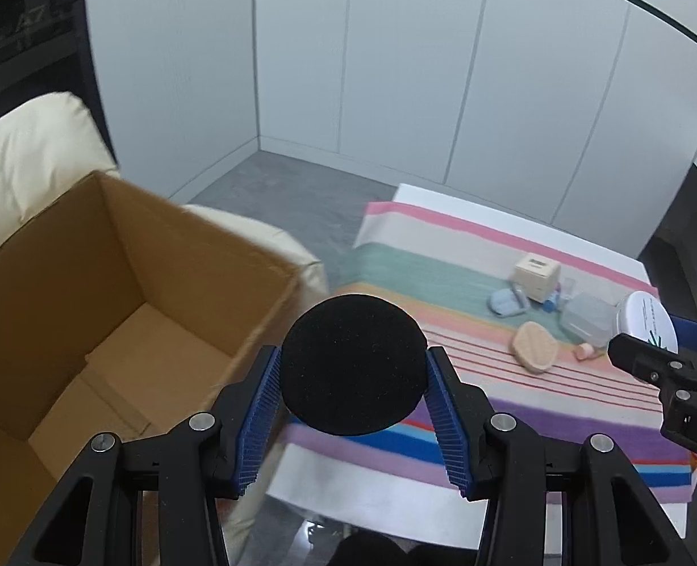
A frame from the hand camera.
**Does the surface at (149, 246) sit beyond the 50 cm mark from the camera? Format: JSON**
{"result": false}

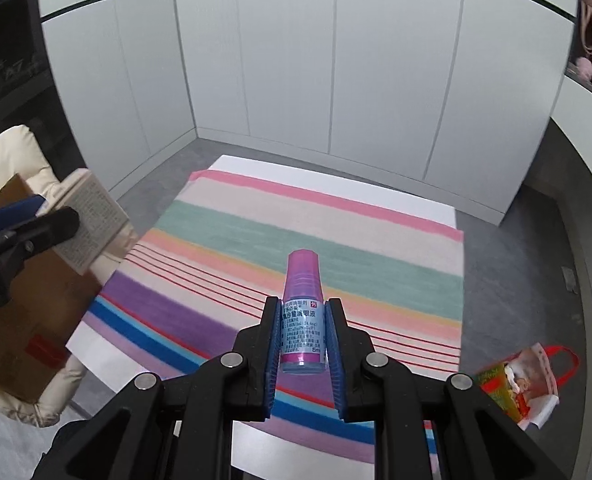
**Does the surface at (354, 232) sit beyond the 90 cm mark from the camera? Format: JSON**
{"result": false}

